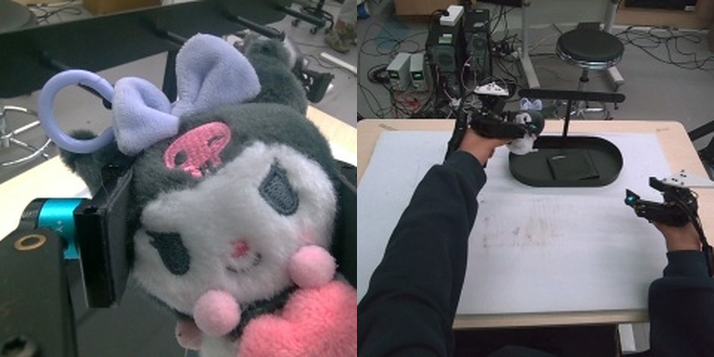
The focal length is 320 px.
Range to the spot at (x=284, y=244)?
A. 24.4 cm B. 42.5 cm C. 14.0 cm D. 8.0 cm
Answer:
D. 8.0 cm
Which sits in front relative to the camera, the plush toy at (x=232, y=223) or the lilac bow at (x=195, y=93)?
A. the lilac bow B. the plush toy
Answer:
B. the plush toy
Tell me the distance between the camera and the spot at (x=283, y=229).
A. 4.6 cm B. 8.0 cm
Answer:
B. 8.0 cm
